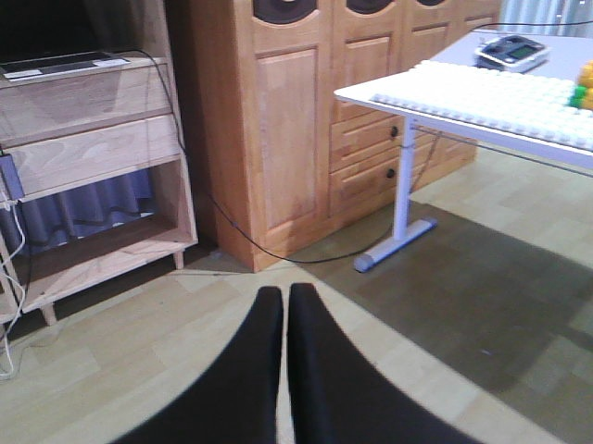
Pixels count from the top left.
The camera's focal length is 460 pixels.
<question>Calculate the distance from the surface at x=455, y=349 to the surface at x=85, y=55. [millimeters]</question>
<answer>Going straight from the surface at x=455, y=349 to the surface at x=85, y=55 covers 1373 millimeters.</answer>
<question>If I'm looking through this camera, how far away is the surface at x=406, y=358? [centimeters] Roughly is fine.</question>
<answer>The surface at x=406, y=358 is at a depth of 131 centimeters.</answer>
